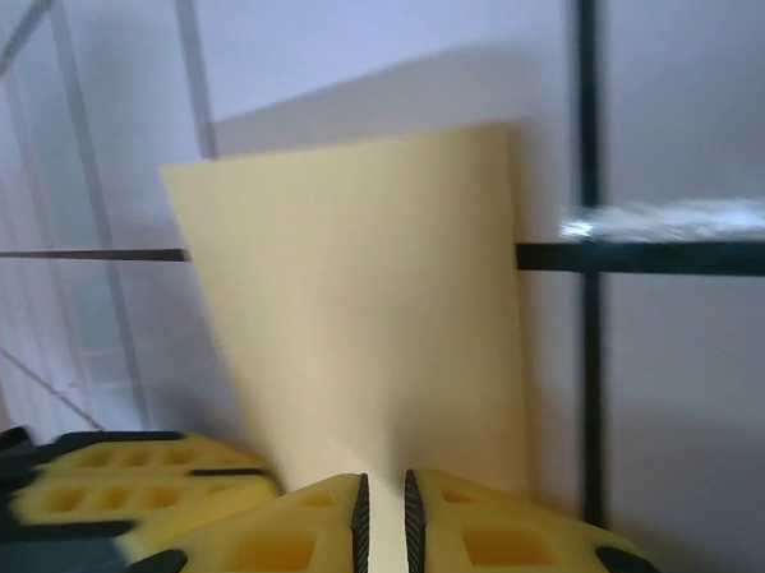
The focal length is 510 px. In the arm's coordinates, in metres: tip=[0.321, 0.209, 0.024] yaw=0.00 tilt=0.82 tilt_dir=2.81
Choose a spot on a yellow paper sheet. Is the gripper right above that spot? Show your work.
Yellow paper sheet: at (354, 262)
Where the gripper would land: (418, 480)
Error right in the image ≈ -0.014 m
Error up in the image ≈ 0.042 m
Image right, in the arm's axes = (cos(yaw), sin(yaw)) = (cos(0.00), sin(0.00)) = (1.000, 0.000)
Image up, in the arm's axes = (-sin(yaw), cos(yaw)) = (0.000, 1.000)
Move = error right * image right + error up * image up = -0.014 * (1.000, 0.000) + 0.042 * (0.000, 1.000) = (-0.014, 0.042) m
Target = tip + move = (0.321, 0.209) + (-0.014, 0.042) = (0.307, 0.251) m
Length of the move = sqrt((-0.014)^2 + 0.042^2) = 0.044 m
Lined up (within 0.02 m)? 0.044 >= 0.02, so no
